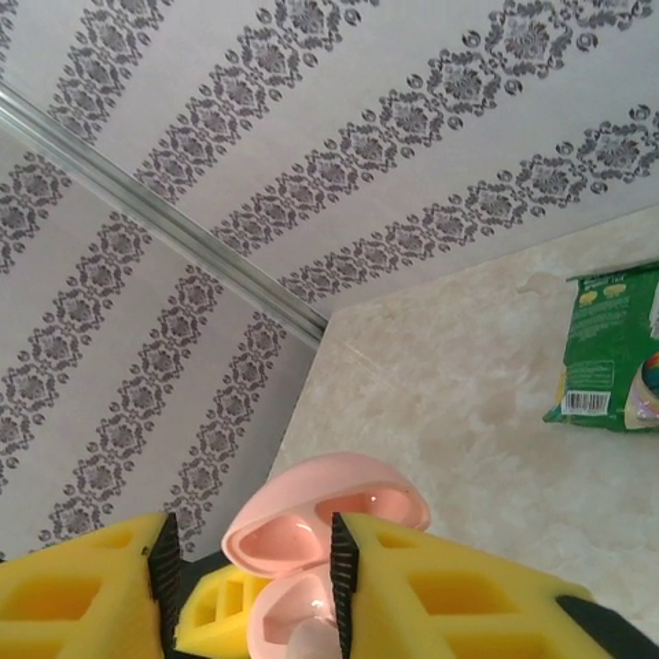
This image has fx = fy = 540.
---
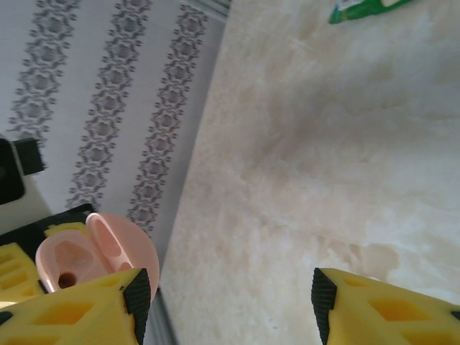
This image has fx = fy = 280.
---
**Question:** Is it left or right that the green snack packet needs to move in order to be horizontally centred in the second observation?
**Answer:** left

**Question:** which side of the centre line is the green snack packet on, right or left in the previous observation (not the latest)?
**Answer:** right

